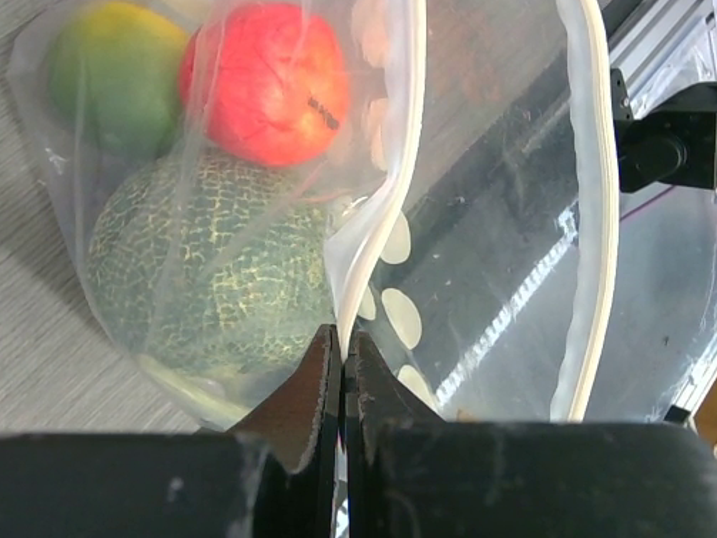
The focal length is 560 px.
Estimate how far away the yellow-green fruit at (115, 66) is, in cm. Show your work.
Real size ~ 7.6 cm
Edge pixels: (107, 150), (122, 2)
Size in pixels = sqrt((122 - 107)**2 + (150 - 2)**2) = 149 px
Distance = focal length * real size / size in pixels = 560 * 7.6 / 149 = 28.6 cm
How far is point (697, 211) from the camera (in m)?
0.728
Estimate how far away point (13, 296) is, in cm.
28.6
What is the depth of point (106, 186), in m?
0.296
